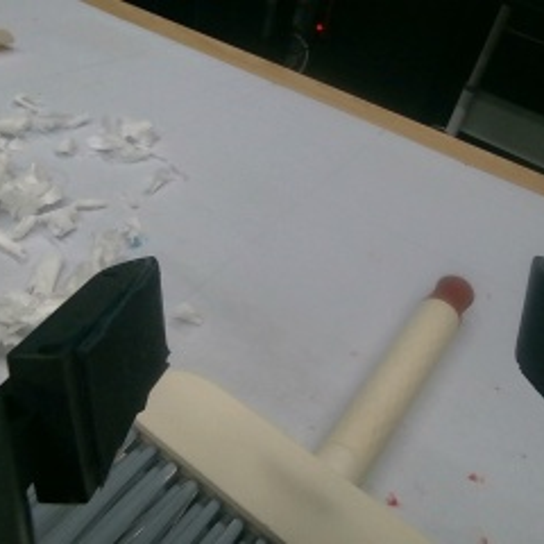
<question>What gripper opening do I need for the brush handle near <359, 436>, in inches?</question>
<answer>0.8 inches.</answer>
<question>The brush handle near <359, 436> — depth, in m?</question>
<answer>0.200 meters.</answer>
